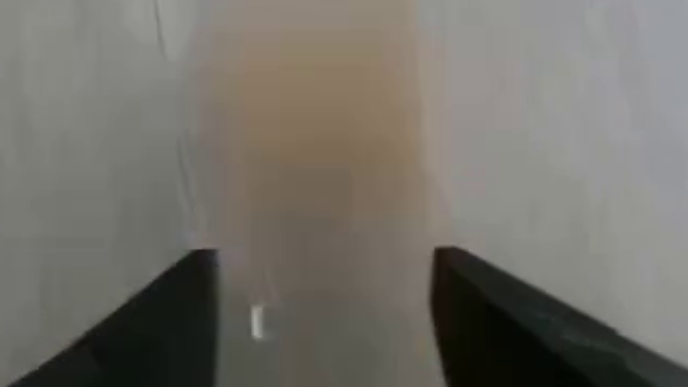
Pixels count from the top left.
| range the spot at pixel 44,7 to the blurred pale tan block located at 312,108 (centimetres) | 6.0 |
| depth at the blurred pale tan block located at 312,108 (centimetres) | 13.4 |
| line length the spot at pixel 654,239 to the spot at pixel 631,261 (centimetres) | 0.6 |
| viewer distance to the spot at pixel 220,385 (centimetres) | 12.1 |
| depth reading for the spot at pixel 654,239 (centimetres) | 12.9 |
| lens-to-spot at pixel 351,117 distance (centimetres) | 13.3 |
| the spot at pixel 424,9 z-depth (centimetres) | 13.9 |
